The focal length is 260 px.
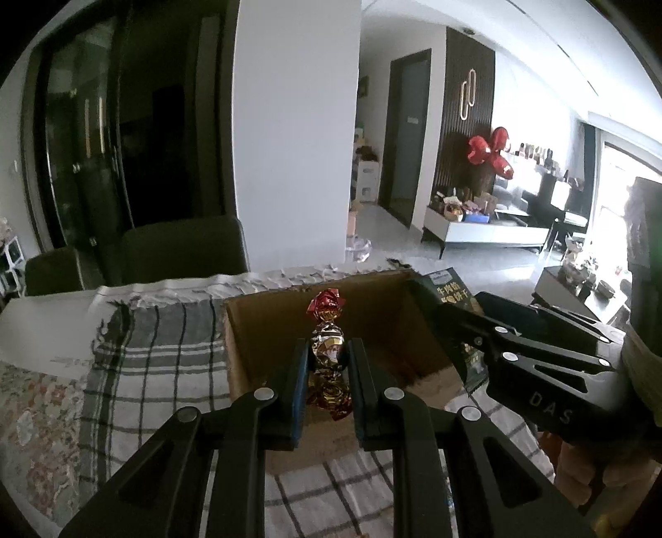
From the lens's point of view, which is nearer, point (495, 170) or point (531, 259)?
point (495, 170)

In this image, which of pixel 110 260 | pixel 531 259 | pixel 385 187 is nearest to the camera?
pixel 110 260

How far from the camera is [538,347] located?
0.081 m

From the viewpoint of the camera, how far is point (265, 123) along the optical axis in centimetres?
98.3

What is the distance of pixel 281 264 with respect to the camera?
4.681 feet

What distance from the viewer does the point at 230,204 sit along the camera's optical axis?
1.163 meters

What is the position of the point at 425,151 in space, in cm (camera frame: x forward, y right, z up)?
(216.6, 96.4, 129.7)

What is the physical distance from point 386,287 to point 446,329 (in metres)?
0.180

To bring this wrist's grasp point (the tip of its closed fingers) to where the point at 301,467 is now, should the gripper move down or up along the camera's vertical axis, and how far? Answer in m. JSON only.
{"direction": "down", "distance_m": 0.171}

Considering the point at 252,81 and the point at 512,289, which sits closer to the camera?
the point at 252,81

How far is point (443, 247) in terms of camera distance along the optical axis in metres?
2.127

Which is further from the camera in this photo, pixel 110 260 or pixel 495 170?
pixel 495 170

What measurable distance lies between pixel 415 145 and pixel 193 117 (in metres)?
2.283

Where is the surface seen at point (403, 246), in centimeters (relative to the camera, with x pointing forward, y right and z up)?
(235.9, 72.0, 34.2)

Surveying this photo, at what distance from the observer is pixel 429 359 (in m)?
0.299

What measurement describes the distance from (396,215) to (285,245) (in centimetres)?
211.7

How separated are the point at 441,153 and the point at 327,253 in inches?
61.48

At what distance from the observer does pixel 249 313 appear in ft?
0.844

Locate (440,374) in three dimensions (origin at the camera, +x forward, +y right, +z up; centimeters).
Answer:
(18.0, 8.9, -7.4)

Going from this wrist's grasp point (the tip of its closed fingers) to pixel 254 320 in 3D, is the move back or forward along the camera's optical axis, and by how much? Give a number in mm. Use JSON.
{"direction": "forward", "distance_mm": 134}

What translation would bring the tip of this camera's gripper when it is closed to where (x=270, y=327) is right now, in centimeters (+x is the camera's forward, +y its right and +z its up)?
(14.7, -6.5, -1.7)

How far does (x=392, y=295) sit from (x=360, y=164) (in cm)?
324.0

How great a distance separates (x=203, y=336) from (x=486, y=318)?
0.411m

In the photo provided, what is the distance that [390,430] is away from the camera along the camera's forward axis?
0.066 meters

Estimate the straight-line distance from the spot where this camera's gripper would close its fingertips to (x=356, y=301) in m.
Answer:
0.175

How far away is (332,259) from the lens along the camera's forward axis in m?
1.502

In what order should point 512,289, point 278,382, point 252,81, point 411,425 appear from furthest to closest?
point 512,289 > point 252,81 > point 278,382 > point 411,425
